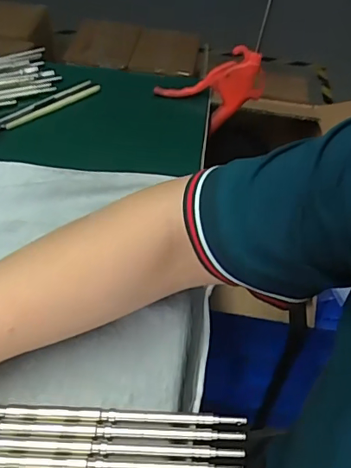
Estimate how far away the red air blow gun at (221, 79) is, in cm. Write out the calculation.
Edge pixels: (162, 97), (254, 51)
Physical size ≈ 11.6 cm
Apparent size = √((254 − 162)² + (97 − 51)²) = 103 px
Focal length ≈ 490 px
Depth = focal length × physical size / apparent size = 490 × 11.6 / 103 = 55.2 cm
